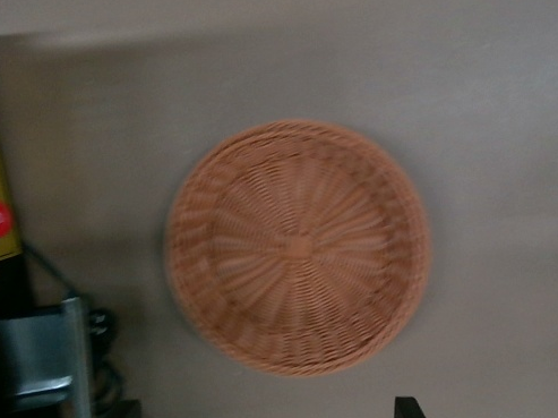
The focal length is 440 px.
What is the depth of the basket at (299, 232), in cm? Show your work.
Physical size ≈ 29.0 cm
Edge pixels: (207, 156), (390, 340)
Size in pixels = √((390 - 207)² + (340 - 156)²) = 260 px
Distance from the camera = focal length · physical size / size in pixels = 440 · 29.0 / 260 = 49.1 cm
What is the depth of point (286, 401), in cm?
58.1
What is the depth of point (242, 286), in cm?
53.8
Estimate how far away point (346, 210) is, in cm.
52.0
